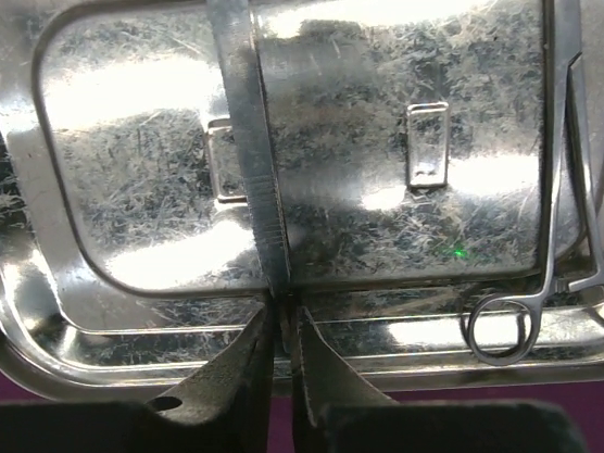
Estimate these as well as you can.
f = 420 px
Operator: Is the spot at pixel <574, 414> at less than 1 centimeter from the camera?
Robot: no
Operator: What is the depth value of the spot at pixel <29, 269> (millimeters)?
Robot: 145 millimeters
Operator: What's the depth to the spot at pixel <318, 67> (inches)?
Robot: 4.8 inches
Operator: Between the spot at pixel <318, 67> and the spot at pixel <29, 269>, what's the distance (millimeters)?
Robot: 117 millimeters
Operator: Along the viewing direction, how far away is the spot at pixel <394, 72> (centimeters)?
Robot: 12.1 centimeters
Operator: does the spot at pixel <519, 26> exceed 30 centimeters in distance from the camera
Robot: no
